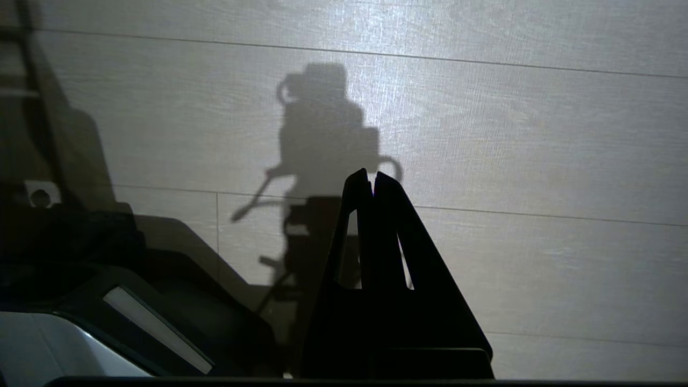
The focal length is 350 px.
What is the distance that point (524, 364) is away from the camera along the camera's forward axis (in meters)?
0.548

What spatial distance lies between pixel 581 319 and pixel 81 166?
0.764m

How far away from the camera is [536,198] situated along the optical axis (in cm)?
47.9

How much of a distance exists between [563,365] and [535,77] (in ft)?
1.472

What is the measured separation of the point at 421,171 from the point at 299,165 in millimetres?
167

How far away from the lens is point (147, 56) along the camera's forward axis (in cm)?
43.8

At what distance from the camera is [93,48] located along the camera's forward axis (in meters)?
0.436

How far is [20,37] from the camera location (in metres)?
0.434

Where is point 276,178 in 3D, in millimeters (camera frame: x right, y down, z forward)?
(-93, -21, 478)

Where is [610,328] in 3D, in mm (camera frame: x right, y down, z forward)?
(412, 208, 528)

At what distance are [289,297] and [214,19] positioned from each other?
39.3cm

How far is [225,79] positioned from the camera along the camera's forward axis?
44.4 centimetres

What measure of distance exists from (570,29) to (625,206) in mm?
256

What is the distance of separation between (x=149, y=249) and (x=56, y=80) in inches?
9.91

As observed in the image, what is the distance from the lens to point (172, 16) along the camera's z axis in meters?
0.425

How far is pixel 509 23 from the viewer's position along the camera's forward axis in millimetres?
423

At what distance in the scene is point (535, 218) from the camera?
0.487 metres

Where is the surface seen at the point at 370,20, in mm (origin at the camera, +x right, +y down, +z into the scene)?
(32, -213, 424)
